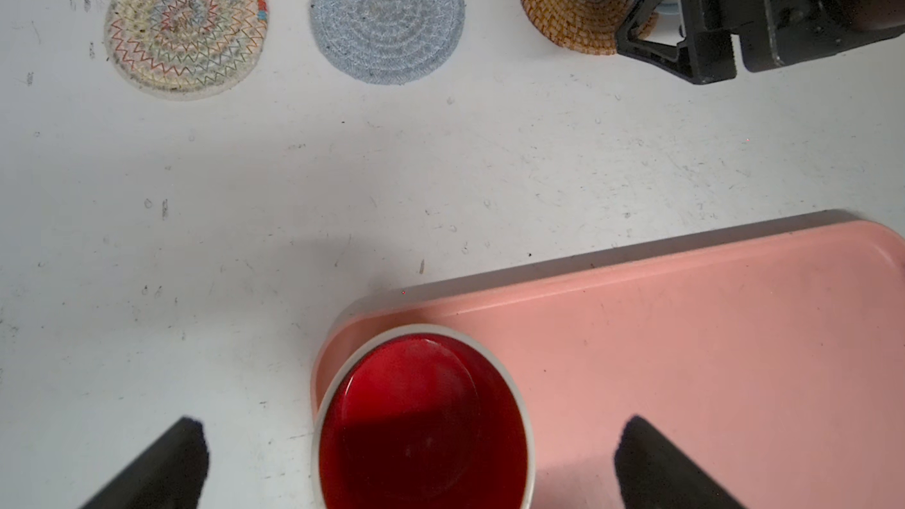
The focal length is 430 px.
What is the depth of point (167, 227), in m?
0.258
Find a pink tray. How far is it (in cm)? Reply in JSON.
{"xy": [780, 348], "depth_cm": 26.1}
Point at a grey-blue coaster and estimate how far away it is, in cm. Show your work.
Pixel: (387, 11)
Opposite edges: (312, 0), (461, 30)
Apparent size = √((461 - 312)² + (30 - 0)²) = 152 px
Real size ≈ 10.6 cm
Depth = focal length × real size / apparent size = 430 × 10.6 / 152 = 30.0 cm
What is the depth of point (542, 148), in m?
0.289
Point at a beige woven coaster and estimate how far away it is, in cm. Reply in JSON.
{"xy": [575, 19], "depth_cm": 31.2}
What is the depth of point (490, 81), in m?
0.300
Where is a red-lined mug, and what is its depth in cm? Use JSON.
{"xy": [421, 442], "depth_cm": 22.9}
